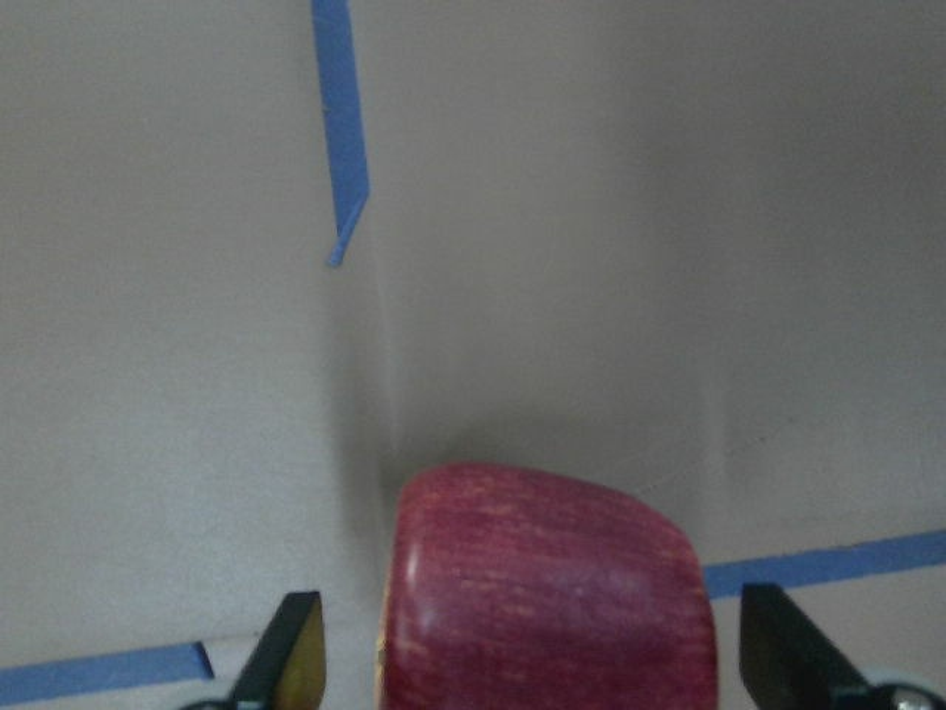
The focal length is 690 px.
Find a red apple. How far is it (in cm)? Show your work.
Location: (543, 592)
Opposite edges: (389, 586), (702, 586)
Apparent size = 702 - 389 = 313 px
Real size ≈ 6.7 cm
Distance = focal length × real size / apparent size = 690 × 6.7 / 313 = 14.8 cm
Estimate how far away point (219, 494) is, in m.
0.184
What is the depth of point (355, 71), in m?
0.182
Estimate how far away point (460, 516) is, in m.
0.148
